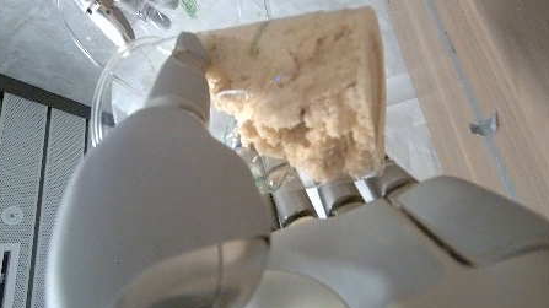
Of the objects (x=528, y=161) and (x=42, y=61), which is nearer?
(x=528, y=161)

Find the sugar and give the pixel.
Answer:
(310, 87)

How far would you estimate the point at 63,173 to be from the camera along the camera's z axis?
1.30 m

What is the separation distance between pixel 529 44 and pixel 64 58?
5.015 ft

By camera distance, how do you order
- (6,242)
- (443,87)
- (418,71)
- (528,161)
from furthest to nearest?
(6,242) > (418,71) > (443,87) > (528,161)

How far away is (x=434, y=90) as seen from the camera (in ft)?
1.32

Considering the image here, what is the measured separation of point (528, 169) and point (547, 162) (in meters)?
0.03

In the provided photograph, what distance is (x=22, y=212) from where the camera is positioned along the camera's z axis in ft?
3.66

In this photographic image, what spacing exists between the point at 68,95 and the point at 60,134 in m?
0.21

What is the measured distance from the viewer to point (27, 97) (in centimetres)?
125.0

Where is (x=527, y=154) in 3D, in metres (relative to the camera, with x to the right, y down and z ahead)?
(0.170, 0.000, 0.198)

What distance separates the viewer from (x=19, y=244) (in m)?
1.08

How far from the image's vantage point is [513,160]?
0.22 m

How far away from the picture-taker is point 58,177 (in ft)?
4.18

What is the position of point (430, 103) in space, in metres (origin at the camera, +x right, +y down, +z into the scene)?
(0.242, -0.073, 0.448)

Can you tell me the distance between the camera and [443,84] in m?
0.34

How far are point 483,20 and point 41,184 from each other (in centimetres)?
161.1

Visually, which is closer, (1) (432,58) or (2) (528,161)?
(2) (528,161)
